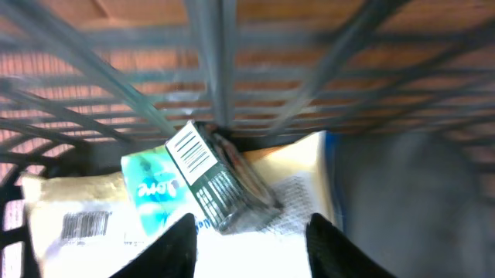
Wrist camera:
<question>To reach the teal packet at pixel (152,191) starting at the cream packet at pixel (303,185), which would be the wrong way to move in the image, right or left?</question>
<answer>right</answer>
<question>If the robot shifts sideways to the camera's right, does it go toward or away from the teal packet at pixel (152,191)?</question>
<answer>away from</answer>
<question>Using pixel coordinates with the origin at the top-left corner, does the white barcode label at pixel (193,155) have a smaller x value than the cream packet at pixel (303,185)?</question>
<answer>yes</answer>
